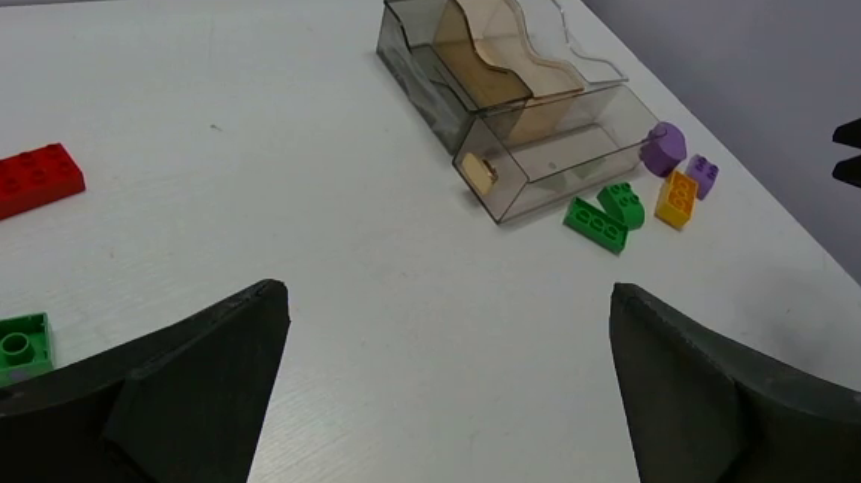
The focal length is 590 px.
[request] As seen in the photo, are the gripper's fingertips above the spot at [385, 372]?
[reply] yes
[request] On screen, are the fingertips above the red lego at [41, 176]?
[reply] no
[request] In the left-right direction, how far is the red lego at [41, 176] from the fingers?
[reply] 280 millimetres left
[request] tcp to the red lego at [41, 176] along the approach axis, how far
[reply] 189 millimetres
